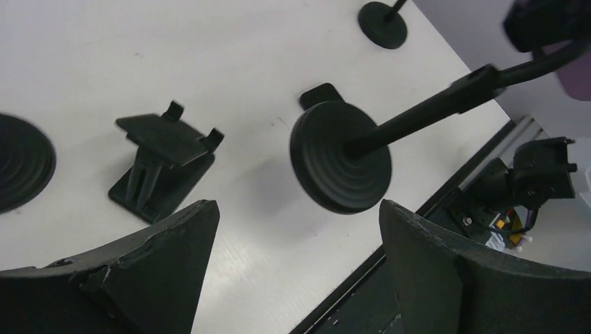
(1) Checking: how far is point column 67, row 267 from my camera right now? Measure in m.
Solution: 0.066 m
(2) Depth reading at point column 28, row 113? Measure in m.
Solution: 0.330 m
(3) how much further back is point column 408, row 27 compared to point column 77, row 214
Measure in m.
Solution: 0.321 m
(4) Measure the straight-line distance from point column 166, row 262 to point column 28, row 113. Measure in m.
Solution: 0.361 m
(5) Under 0.05 m from the camera, point column 166, row 262?
Solution: No
(6) Next, the distance between point column 77, row 214 and point column 77, row 234. Measure in m.
Solution: 0.020 m
